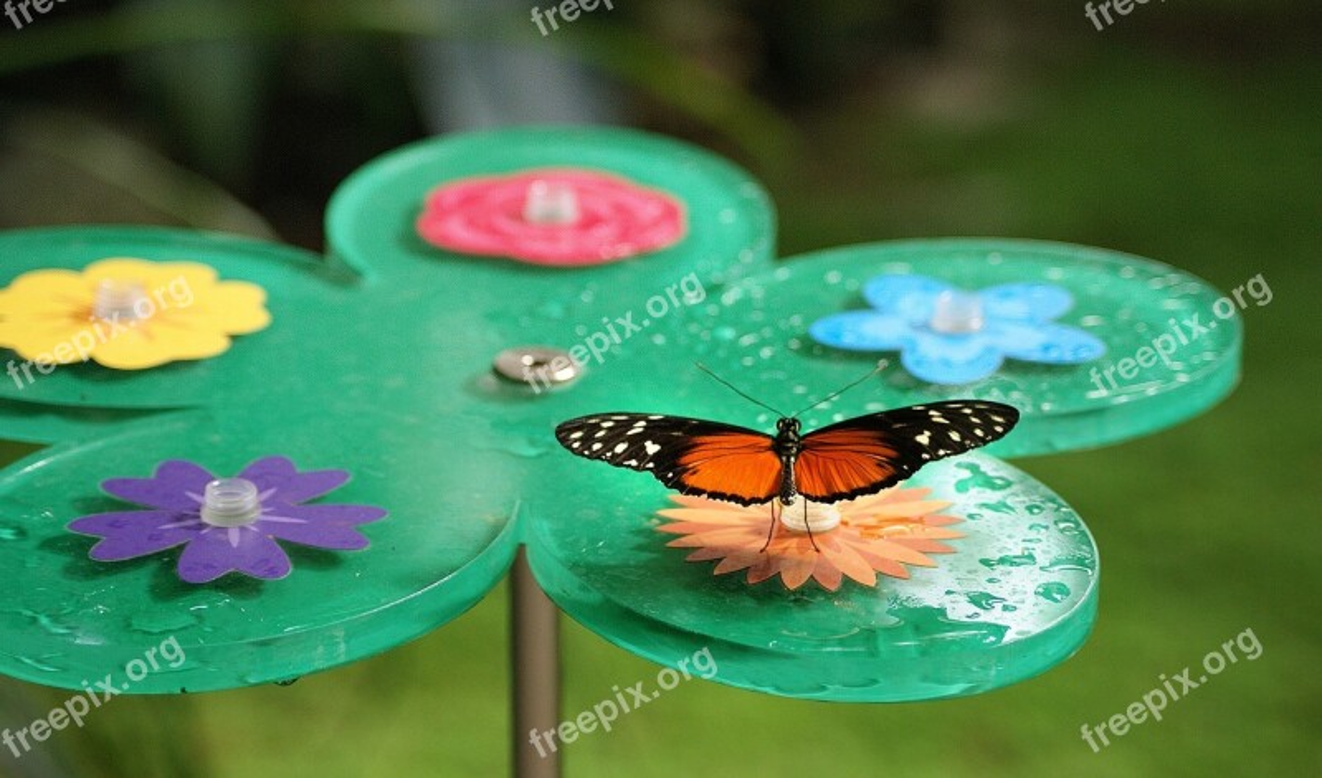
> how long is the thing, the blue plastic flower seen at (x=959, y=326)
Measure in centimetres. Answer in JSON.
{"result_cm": 5.5}
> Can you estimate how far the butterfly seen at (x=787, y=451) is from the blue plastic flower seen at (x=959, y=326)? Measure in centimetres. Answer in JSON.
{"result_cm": 9.8}
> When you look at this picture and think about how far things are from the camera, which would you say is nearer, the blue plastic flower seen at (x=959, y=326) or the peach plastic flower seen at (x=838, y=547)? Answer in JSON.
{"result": "peach plastic flower"}
